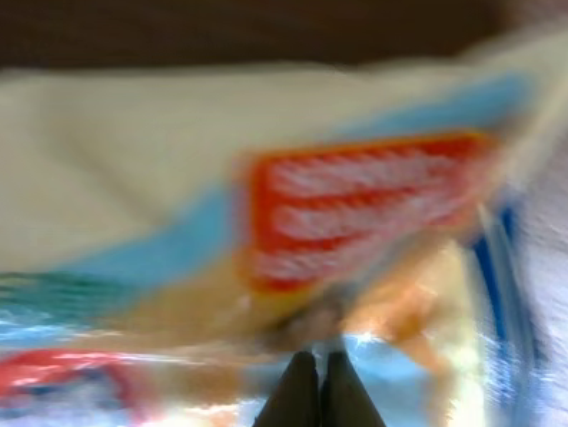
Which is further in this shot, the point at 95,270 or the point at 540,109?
the point at 95,270

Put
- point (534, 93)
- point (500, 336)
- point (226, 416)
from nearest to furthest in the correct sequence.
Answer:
point (534, 93)
point (500, 336)
point (226, 416)

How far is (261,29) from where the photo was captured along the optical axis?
0.084 meters

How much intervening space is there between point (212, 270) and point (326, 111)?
0.140ft

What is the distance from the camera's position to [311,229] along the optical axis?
9.3 centimetres

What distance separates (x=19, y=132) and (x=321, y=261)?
2.69 inches

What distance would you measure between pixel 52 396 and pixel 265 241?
0.076 metres

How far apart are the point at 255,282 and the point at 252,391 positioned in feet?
0.106

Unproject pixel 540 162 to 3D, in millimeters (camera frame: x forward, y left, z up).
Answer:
(81, -47, 9)

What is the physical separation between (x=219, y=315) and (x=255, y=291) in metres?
0.011

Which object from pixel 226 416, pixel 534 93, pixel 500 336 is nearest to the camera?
pixel 534 93

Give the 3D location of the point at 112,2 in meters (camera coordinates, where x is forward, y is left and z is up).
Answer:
(0.088, 0.032, 0.039)

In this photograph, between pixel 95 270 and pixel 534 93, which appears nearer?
pixel 534 93

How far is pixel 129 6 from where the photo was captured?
87 millimetres

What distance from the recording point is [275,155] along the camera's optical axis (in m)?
0.089

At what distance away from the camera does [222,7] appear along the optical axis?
0.274 feet

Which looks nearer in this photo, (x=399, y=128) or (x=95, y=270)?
(x=399, y=128)

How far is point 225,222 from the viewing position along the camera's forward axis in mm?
97

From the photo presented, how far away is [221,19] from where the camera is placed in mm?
85

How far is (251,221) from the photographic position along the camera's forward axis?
95 millimetres

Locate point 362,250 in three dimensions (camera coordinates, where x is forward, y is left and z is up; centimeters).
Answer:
(9.4, -1.6, -0.7)

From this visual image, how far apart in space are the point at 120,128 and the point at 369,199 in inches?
2.02

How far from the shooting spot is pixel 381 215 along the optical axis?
0.294ft
